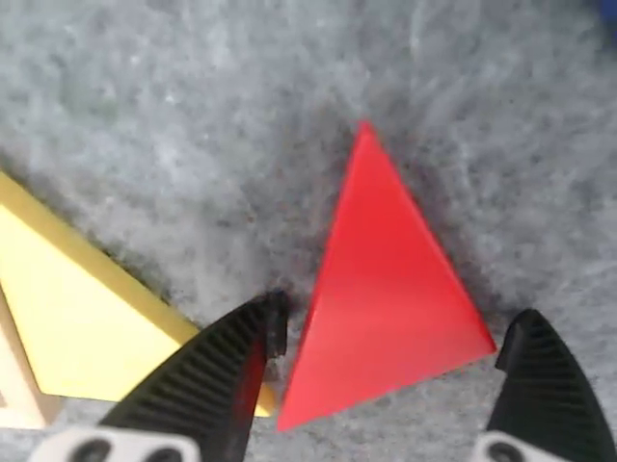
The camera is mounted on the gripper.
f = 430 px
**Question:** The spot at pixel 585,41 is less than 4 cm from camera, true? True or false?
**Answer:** false

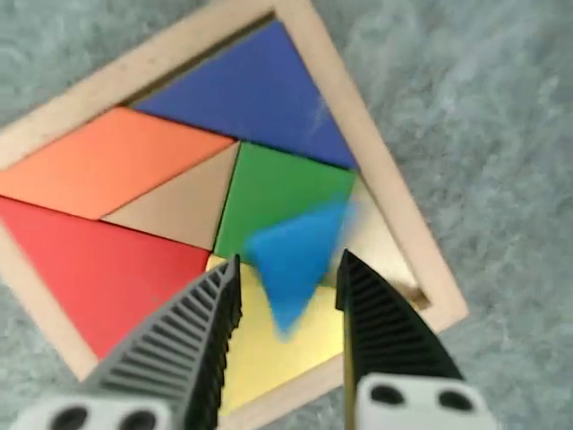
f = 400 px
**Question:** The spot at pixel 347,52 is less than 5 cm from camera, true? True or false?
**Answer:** false

